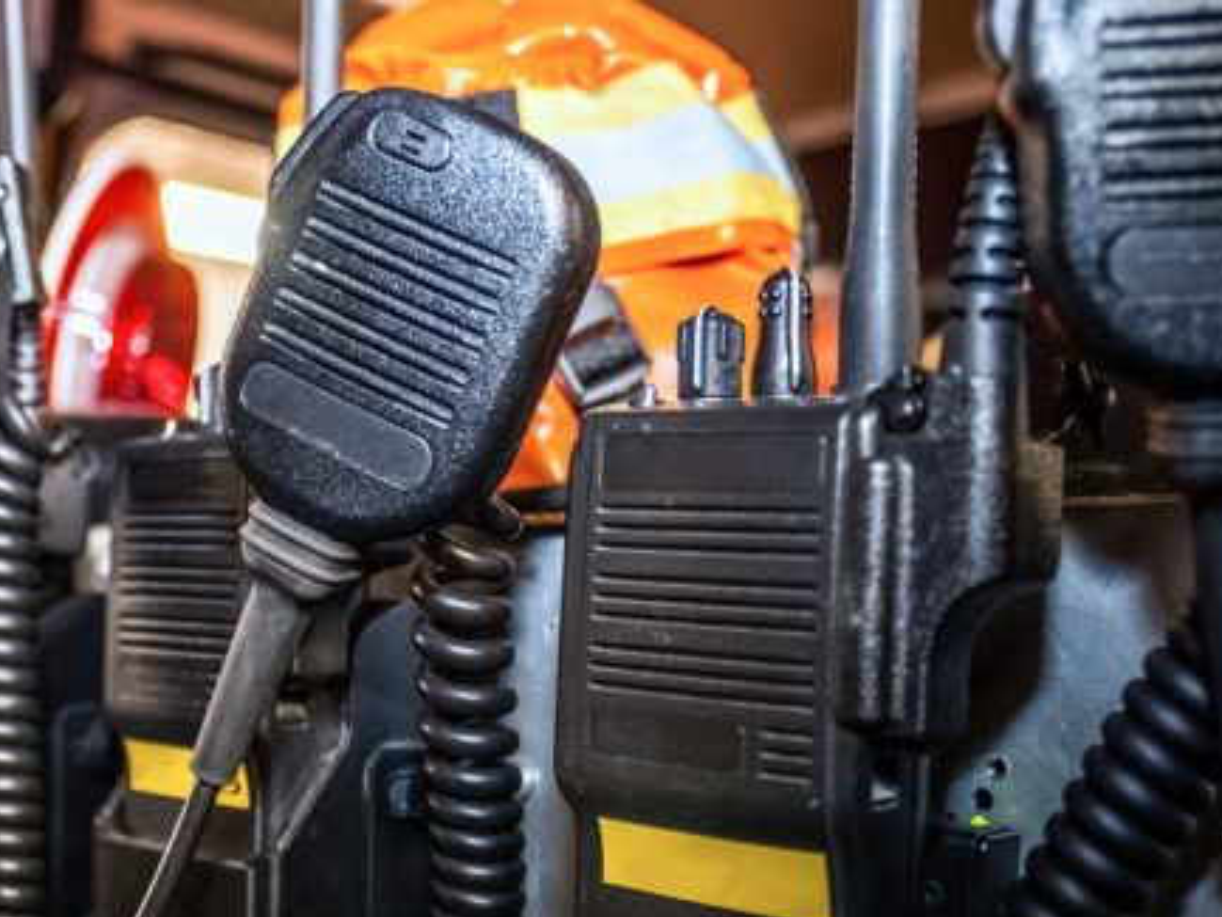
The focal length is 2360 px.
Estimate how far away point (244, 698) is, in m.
0.522
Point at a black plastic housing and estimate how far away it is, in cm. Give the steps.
Position in the image: (404, 314)
Opposite edges: (320, 529), (478, 111)
Apparent size = sqrt((478 - 320)^2 + (529 - 111)^2) = 447 px
True size ≈ 9.3 cm
Depth = focal length * true size / apparent size = 2360 * 9.3 / 447 = 49.1 cm
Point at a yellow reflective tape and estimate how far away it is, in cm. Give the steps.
Position in the image: (718, 873)
Opposite edges: (602, 847), (828, 895)
Apparent size = sqrt((828 - 602)^2 + (895 - 847)^2) = 231 px
True size ≈ 4.8 cm
Depth = focal length * true size / apparent size = 2360 * 4.8 / 231 = 49.0 cm
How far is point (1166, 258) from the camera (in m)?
0.414
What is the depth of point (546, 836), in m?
0.583
